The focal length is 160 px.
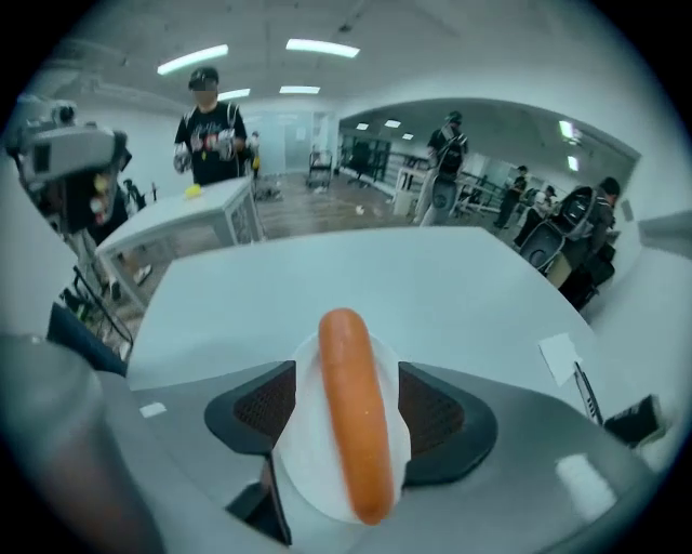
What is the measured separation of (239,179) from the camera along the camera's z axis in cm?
79.8

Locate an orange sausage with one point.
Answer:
(357,417)

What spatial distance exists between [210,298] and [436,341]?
341 mm

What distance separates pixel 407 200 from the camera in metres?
2.38

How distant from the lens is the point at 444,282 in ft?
0.91

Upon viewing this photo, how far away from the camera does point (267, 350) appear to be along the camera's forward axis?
173 mm

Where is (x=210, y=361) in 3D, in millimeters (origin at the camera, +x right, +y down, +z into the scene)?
(-162, 99, 150)

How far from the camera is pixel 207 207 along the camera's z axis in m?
0.49

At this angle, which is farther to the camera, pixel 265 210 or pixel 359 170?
pixel 359 170

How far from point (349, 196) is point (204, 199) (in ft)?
9.72

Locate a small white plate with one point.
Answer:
(297, 470)

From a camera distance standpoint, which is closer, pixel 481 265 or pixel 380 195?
pixel 481 265

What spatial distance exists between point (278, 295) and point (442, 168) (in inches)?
85.45

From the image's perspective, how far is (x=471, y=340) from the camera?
0.625ft

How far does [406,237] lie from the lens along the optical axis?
388 millimetres

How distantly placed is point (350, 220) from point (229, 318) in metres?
2.31

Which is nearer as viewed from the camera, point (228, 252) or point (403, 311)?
point (403, 311)

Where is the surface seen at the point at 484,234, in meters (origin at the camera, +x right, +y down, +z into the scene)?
(0.517, -0.168, 0.489)

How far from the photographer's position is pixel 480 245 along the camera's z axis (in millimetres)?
418
